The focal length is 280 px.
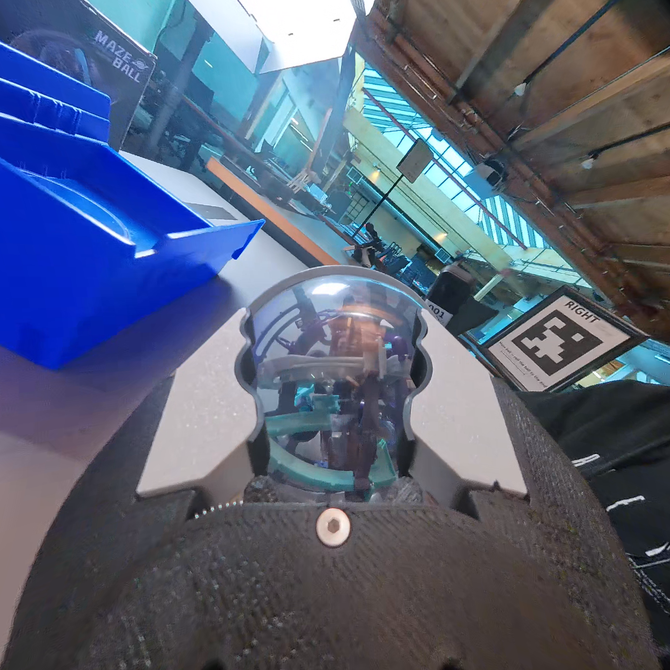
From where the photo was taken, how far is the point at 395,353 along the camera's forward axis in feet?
0.455

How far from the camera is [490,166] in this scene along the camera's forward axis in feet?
14.265

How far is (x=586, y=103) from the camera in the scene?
9.562 feet

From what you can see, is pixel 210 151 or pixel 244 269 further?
pixel 210 151

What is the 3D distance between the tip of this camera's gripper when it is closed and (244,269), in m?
0.378

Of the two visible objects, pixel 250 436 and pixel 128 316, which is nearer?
pixel 250 436

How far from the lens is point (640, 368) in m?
4.818

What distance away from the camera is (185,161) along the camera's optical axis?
10.257 ft

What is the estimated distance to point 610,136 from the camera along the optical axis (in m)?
3.224

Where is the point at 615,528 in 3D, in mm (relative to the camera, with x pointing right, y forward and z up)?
(253, 254, -175)

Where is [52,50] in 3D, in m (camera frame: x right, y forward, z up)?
(-0.266, 0.265, 0.268)

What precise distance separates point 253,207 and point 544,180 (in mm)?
5755

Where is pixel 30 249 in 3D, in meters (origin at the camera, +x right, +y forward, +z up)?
(-0.140, 0.129, 0.039)

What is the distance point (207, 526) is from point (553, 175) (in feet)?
20.387

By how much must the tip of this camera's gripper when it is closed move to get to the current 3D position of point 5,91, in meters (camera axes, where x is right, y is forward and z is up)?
(-0.270, 0.077, 0.185)

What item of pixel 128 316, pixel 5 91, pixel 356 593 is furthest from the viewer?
pixel 5 91

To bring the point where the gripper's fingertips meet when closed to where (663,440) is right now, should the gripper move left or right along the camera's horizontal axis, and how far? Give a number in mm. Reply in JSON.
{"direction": "right", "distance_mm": 350}

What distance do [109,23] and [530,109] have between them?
5197 mm

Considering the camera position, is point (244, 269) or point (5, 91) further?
point (244, 269)

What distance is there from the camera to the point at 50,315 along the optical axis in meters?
0.146

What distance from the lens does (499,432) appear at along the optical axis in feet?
0.236

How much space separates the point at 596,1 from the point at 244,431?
4.182 metres

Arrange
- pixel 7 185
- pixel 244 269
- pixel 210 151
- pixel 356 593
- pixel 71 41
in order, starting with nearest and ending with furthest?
pixel 356 593, pixel 7 185, pixel 71 41, pixel 244 269, pixel 210 151

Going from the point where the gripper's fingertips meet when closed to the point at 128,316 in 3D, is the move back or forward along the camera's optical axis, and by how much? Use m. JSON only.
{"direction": "forward", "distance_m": 0.051}

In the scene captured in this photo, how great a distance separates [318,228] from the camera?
1.297 meters

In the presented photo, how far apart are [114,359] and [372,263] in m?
1.272

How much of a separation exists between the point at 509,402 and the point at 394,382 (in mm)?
60
